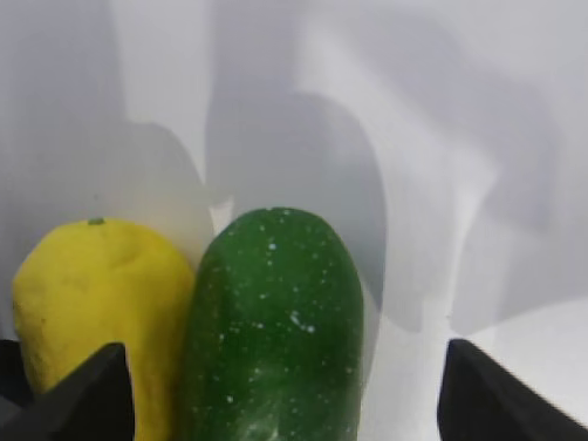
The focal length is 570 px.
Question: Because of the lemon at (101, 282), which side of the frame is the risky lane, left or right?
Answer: Left

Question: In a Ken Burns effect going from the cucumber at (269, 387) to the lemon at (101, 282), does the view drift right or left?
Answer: Left

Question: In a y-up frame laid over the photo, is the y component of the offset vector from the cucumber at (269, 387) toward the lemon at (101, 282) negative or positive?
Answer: Positive

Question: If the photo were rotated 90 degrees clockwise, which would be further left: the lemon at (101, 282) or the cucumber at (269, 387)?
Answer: The cucumber

